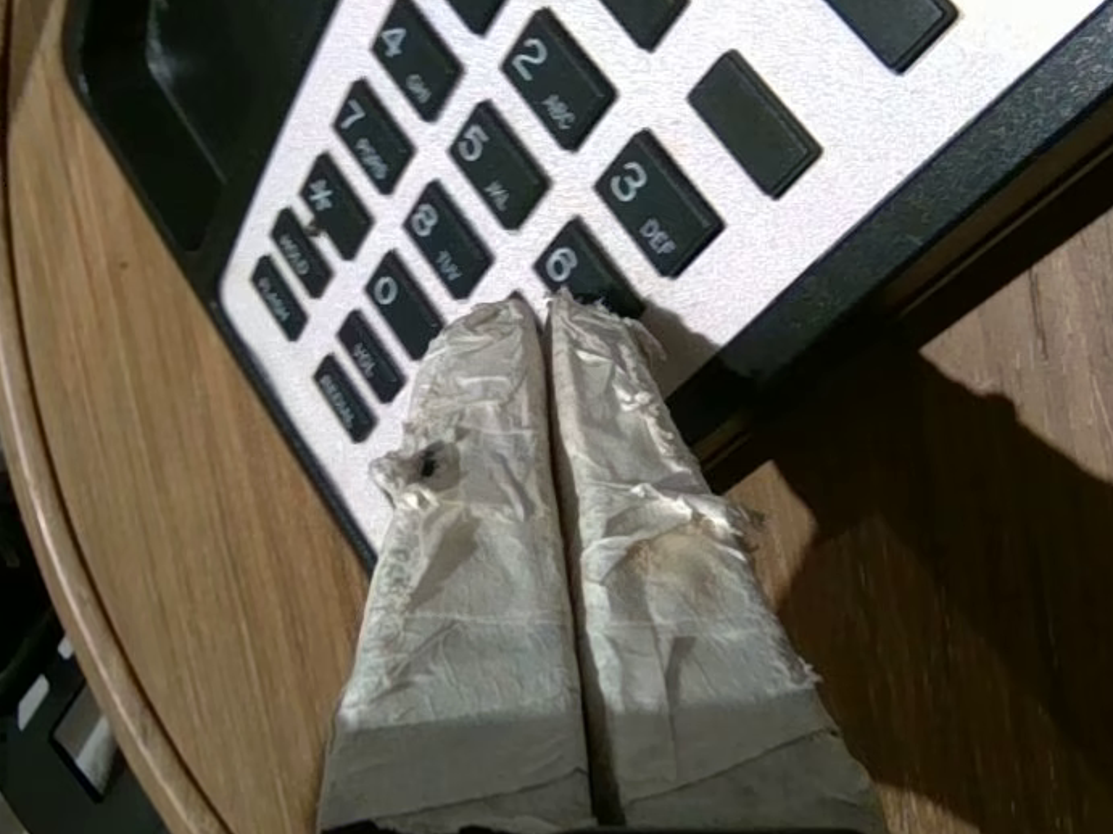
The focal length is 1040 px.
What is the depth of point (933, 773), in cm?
15.6
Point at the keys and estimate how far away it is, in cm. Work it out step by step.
Location: (477, 158)
Edges: (465, 122), (531, 209)
Size in pixels = sqrt((531 - 465)^2 + (209 - 122)^2) = 109 px
Actual size: about 1.5 cm
Distance from the camera = focal length * actual size / size in pixels = 1040 * 1.5 / 109 = 14.3 cm
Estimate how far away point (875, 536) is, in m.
0.15
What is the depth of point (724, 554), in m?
0.08
